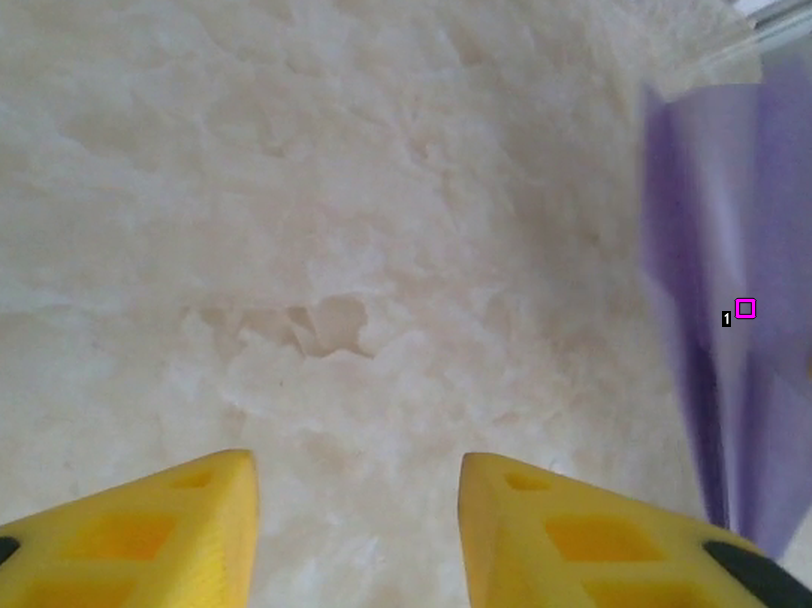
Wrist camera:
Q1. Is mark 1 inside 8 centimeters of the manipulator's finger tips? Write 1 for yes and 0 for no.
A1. 0

